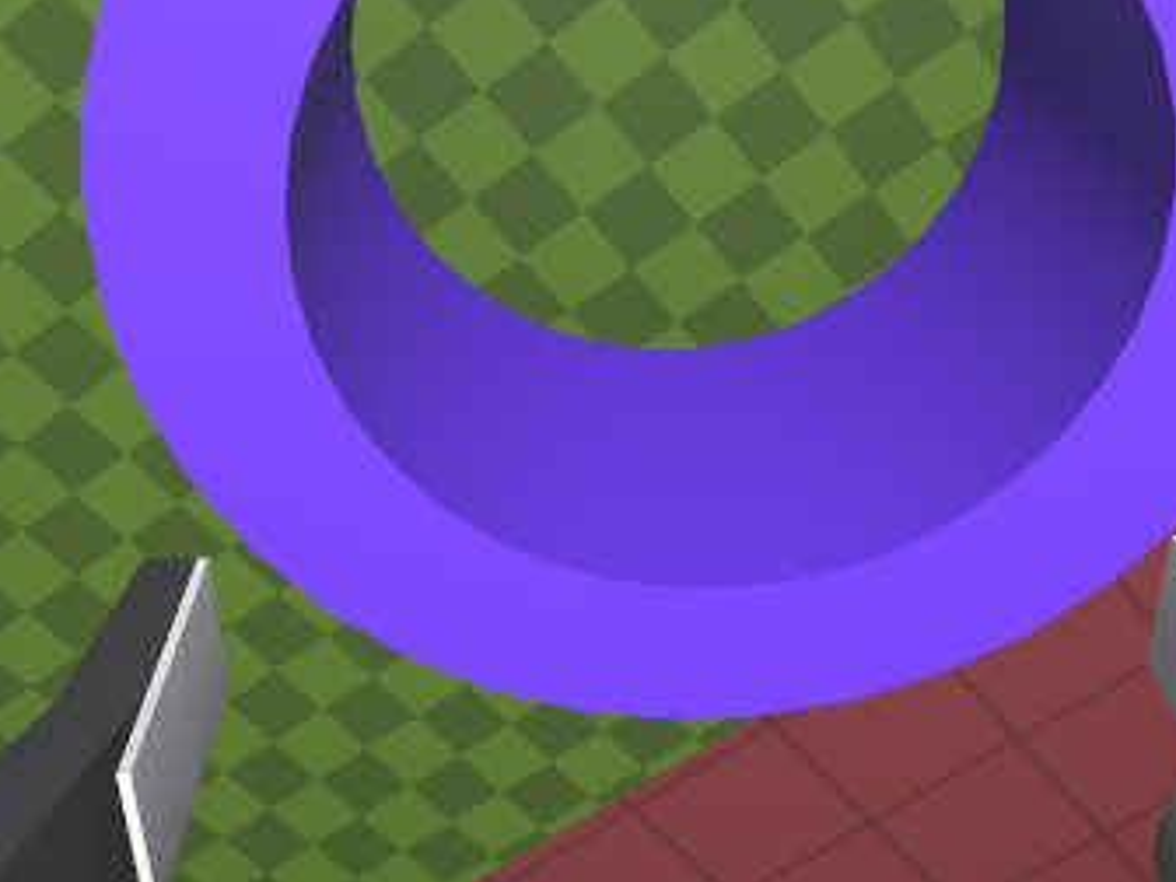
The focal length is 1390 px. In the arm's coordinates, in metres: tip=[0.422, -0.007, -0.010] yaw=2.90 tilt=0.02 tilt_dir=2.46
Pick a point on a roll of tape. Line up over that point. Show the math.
Roll of tape: pixel (883, 407)
Going straight down, the gripper lands at: (645, 321)
Error right in the image ≈ 0.025 m
Error up in the image ≈ 0.002 m
Image right, in the arm's axes = (cos(yaw), sin(yaw)) = (cos(2.90), sin(2.90)) = (-0.971, 0.239)
Image up, in the arm's axes = (-sin(yaw), cos(yaw)) = (-0.239, -0.971)
Move = error right * image right + error up * image up = 0.025 * (-0.971, 0.239) + 0.002 * (-0.239, -0.971) = (-0.025, 0.004) m
Target = tip + move = (0.422, -0.007) + (-0.025, 0.004) = (0.397, -0.003) m
Length of the move = sqrt((-0.025)^2 + 0.004^2) = 0.025 m
Already lined up (within 0.02 m)? 0.025 >= 0.02, so no
